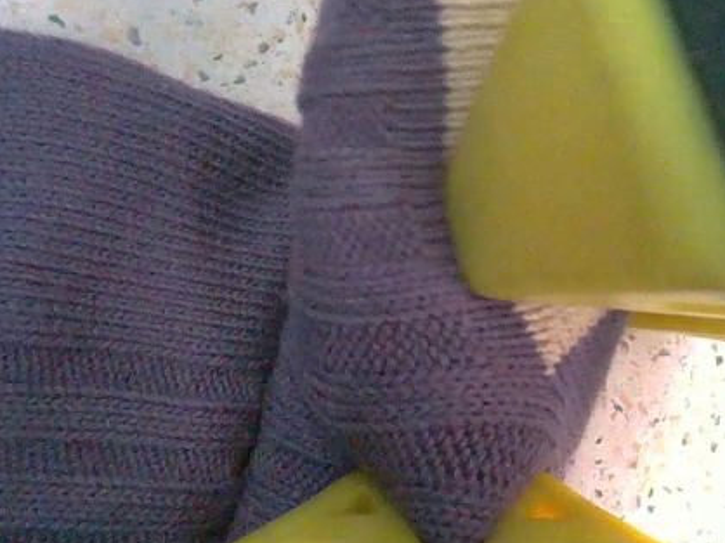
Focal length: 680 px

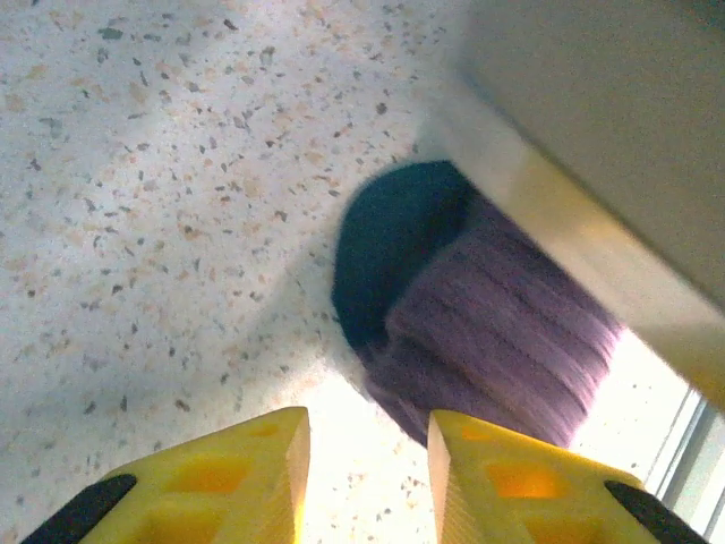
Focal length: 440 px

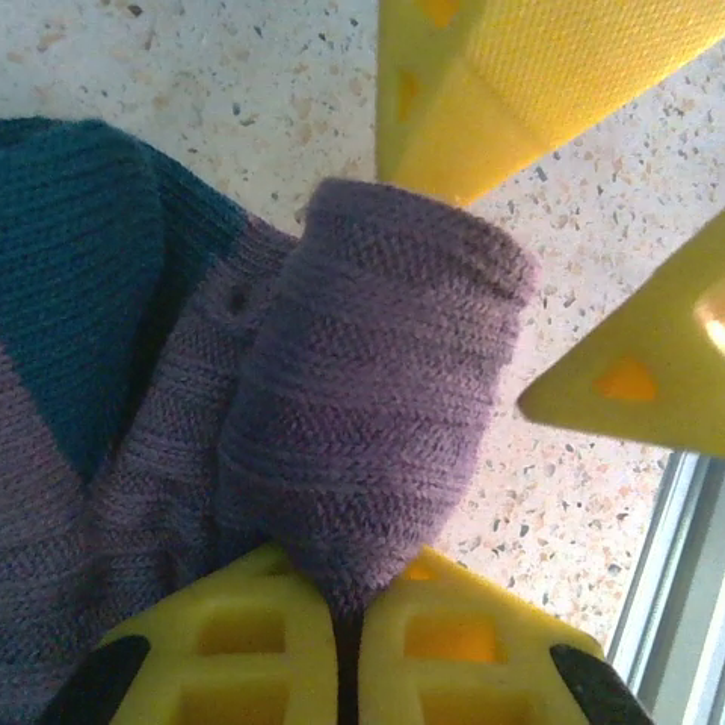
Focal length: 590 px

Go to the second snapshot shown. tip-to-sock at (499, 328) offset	right: 1.1 inches; up: 0.7 inches; forward: 0.6 inches
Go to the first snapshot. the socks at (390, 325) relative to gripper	left: 0.3 inches; up: 1.4 inches; back: 0.2 inches
